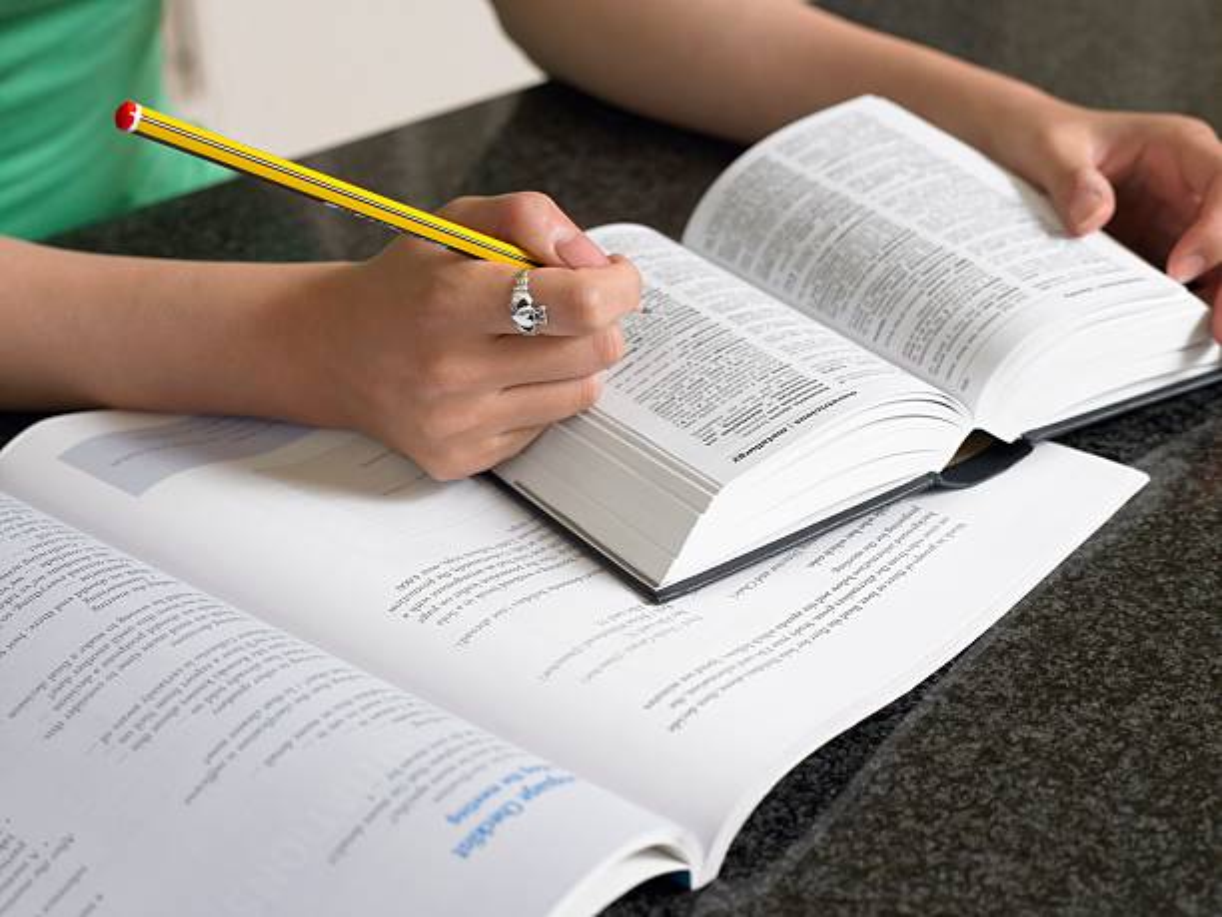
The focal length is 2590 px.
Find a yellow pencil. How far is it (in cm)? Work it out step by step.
Location: (314, 184)
Edges: (114, 112), (538, 264)
Size in pixels = √((538 − 114)² + (264 − 112)²) = 450 px
Real size ≈ 14.5 cm
Depth = focal length × real size ÷ size in pixels = 2590 × 14.5 ÷ 450 = 83.5 cm
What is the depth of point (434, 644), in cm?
81.4
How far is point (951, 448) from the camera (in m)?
0.899
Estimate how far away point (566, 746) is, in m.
0.774
